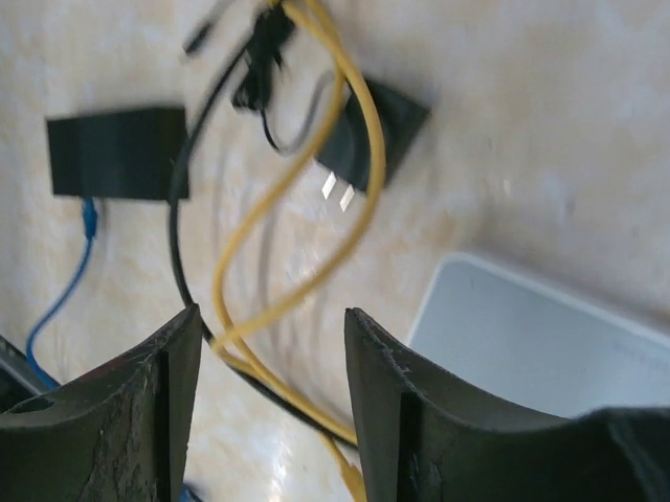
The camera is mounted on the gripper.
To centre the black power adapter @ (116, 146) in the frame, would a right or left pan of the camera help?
left
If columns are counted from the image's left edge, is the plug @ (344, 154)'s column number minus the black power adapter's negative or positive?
positive
